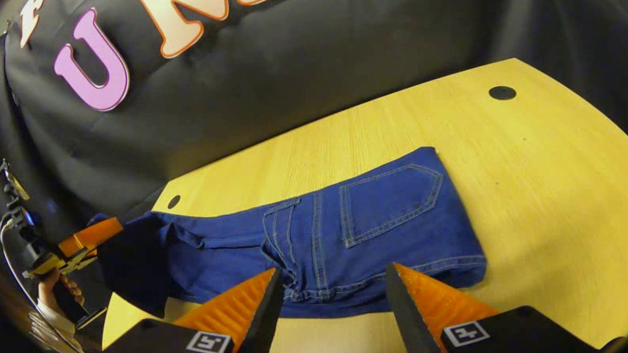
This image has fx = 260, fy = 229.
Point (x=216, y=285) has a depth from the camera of 338 mm.
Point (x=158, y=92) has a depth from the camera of 526 mm.
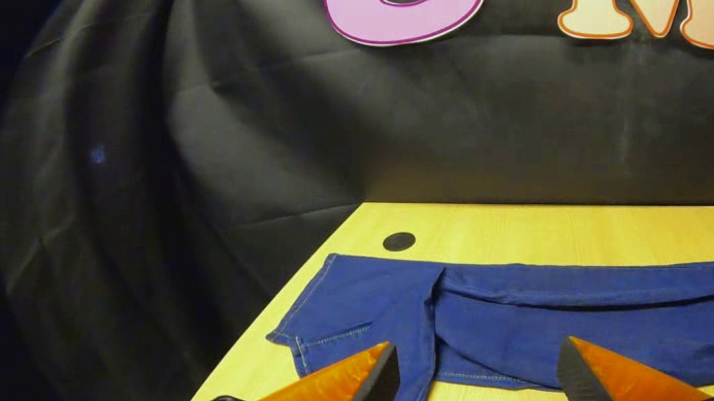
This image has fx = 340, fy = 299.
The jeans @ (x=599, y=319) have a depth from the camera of 256 mm.
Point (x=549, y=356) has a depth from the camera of 244 mm.
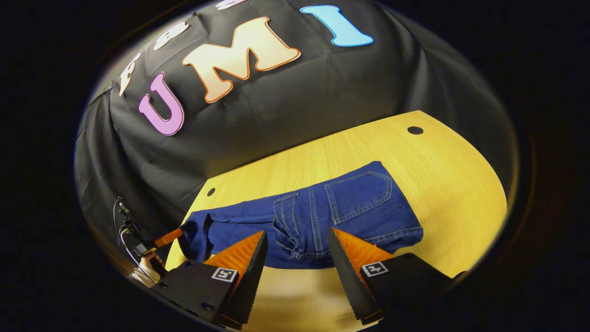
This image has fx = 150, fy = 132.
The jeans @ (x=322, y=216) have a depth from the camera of 234 mm.
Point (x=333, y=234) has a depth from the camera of 133 mm.
